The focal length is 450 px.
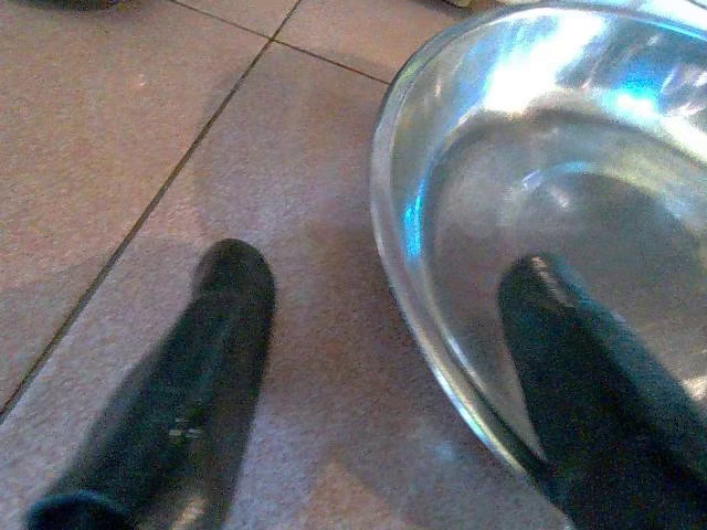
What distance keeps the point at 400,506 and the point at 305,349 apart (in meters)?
0.04

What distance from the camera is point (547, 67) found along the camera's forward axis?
0.15 metres

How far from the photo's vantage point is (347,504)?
0.293ft

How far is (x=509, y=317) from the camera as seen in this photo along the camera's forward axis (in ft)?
0.30

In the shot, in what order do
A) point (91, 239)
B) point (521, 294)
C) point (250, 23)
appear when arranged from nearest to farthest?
1. point (521, 294)
2. point (91, 239)
3. point (250, 23)

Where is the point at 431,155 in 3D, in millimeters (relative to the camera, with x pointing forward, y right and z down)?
(135, 23, -34)

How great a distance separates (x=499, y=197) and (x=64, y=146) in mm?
131

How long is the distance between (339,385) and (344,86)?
5.27 inches

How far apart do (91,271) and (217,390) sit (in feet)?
0.21

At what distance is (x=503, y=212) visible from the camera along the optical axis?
139 millimetres

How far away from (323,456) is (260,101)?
5.03 inches

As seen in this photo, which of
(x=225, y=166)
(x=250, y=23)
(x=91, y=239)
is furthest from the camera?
(x=250, y=23)

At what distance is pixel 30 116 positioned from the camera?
0.13 metres

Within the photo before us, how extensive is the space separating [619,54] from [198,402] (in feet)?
0.58

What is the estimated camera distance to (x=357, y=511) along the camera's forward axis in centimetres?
8.9

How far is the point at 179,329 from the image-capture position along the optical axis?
7.1 cm

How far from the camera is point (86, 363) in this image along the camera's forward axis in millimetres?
93

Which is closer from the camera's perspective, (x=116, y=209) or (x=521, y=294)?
(x=521, y=294)

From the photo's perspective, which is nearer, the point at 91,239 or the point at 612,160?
the point at 91,239

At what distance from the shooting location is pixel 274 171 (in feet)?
0.47

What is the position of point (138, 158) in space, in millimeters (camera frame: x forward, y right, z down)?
(131, -65, -32)

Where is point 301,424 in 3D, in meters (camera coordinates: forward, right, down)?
(0.096, -0.012, 0.034)

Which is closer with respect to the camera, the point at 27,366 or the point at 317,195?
the point at 27,366
